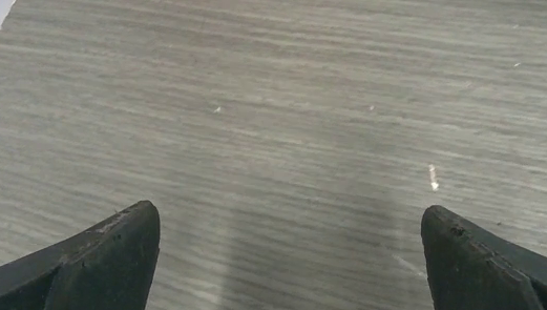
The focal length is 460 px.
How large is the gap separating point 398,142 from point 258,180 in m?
0.062

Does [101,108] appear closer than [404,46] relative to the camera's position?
No

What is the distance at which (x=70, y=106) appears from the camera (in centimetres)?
23.4

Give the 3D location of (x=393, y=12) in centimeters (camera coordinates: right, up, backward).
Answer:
(5.7, 6.8, -21.4)

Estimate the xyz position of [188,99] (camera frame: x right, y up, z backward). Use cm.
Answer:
(-4.1, 2.7, -22.1)

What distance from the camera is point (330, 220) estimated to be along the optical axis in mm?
185

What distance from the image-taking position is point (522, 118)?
0.598 feet

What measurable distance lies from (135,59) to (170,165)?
0.064 meters

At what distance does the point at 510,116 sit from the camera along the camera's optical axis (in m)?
0.184

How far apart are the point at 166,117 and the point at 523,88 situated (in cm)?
16.1

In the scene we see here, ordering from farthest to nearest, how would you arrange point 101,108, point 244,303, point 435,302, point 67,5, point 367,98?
point 67,5 → point 101,108 → point 367,98 → point 244,303 → point 435,302

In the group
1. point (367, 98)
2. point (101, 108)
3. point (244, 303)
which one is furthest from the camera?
point (101, 108)

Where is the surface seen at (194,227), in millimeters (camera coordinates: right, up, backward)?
(-34, -31, -196)

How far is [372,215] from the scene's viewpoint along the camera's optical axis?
0.181 meters

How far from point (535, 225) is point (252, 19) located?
0.159 m

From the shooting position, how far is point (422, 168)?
18.4 cm

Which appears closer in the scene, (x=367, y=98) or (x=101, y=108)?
(x=367, y=98)

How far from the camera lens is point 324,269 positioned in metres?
0.178

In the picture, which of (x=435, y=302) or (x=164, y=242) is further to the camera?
(x=164, y=242)

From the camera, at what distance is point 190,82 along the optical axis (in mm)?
224

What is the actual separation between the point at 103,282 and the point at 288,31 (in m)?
0.154

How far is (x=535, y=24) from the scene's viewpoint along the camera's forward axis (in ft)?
0.644

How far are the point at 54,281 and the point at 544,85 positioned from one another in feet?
0.630
